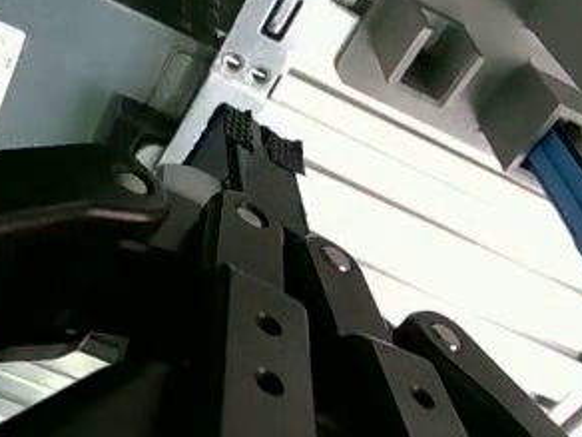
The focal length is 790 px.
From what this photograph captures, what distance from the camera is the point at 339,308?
0.114 meters

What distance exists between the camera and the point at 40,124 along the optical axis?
20.8 centimetres

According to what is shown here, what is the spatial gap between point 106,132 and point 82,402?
14.1 centimetres

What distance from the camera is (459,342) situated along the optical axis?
124 millimetres

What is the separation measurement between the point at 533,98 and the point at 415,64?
0.055 metres

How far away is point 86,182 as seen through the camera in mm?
104

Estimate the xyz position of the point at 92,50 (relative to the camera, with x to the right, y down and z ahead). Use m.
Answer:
(-0.051, -0.043, 0.198)

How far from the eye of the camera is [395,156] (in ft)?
1.328

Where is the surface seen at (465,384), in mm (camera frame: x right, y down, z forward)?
(24, 23, 114)

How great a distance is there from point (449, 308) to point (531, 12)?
174 mm

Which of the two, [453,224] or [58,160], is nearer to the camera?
[58,160]

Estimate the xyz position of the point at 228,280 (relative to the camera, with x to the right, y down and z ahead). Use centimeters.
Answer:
(-0.8, 0.8, 9.7)

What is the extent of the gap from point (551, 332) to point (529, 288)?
0.123ft

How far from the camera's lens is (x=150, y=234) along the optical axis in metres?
0.109

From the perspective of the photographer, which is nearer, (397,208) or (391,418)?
(391,418)

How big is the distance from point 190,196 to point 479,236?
32.9 cm

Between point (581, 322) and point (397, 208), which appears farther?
point (581, 322)

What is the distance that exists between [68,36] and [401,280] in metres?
0.290

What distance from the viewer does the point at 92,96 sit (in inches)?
8.07

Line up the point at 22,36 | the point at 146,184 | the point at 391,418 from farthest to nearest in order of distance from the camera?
the point at 22,36
the point at 146,184
the point at 391,418

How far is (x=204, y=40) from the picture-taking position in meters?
0.199

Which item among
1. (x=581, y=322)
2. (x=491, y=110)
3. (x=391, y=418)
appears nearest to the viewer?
(x=391, y=418)

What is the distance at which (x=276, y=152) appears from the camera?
15.4 centimetres
